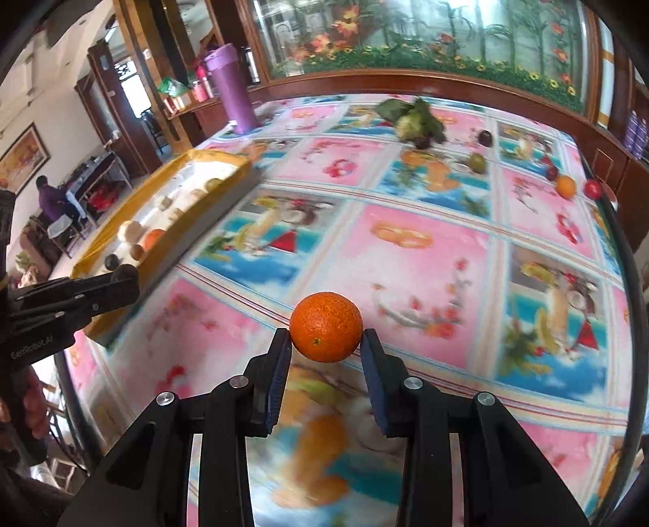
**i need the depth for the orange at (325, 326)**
4.3 in.

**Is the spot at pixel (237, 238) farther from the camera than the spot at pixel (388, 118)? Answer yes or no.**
No.

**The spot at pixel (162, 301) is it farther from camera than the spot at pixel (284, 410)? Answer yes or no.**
Yes.

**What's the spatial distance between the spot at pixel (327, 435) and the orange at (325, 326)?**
2.9 in.

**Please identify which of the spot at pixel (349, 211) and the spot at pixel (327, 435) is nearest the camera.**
The spot at pixel (327, 435).

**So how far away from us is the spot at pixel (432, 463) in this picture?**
1.7 in.

